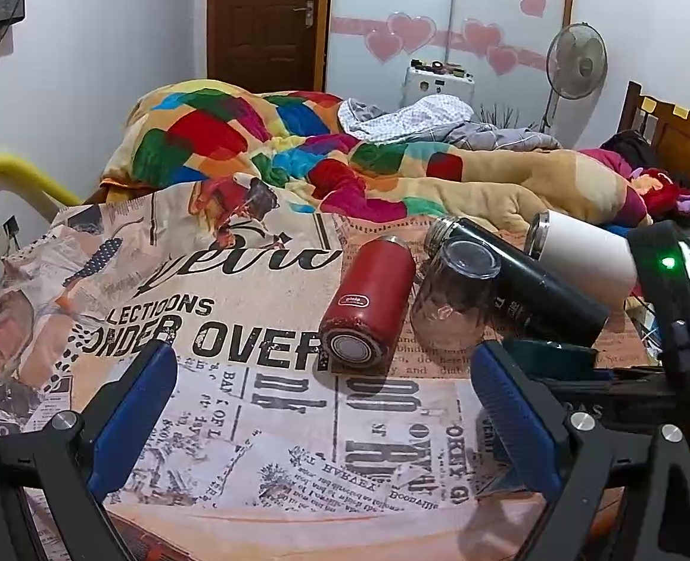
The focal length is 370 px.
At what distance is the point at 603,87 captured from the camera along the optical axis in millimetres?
1484

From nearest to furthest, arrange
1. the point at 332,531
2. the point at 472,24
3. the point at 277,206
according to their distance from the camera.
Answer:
the point at 332,531
the point at 277,206
the point at 472,24

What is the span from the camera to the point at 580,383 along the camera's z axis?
15.7 centimetres

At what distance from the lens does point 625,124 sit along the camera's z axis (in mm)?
1274

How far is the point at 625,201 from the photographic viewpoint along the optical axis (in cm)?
68.0

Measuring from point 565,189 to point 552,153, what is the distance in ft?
0.337

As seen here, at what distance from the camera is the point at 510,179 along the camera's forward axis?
2.478ft

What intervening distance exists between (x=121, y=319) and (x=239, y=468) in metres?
0.247

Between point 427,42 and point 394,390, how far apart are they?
2217mm

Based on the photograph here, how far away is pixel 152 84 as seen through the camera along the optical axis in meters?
1.858

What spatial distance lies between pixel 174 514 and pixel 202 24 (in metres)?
3.121

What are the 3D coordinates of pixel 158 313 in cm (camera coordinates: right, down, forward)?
(-19.6, 3.9, 35.2)

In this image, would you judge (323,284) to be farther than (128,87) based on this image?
No

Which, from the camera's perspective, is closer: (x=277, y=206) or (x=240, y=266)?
(x=240, y=266)

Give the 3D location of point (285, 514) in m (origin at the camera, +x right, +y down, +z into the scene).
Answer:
(-0.038, 0.163, 0.213)

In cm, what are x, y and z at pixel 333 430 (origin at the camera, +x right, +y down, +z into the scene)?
(-0.8, 11.7, 26.7)

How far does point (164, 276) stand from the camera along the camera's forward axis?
40.9 cm

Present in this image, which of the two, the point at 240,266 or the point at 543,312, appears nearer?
the point at 543,312

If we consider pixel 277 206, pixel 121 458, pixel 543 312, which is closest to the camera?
pixel 121 458

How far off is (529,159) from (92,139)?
1.809m

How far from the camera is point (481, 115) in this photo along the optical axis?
2.099 metres

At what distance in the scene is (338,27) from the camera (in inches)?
71.14

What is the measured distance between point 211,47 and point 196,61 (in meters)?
0.175
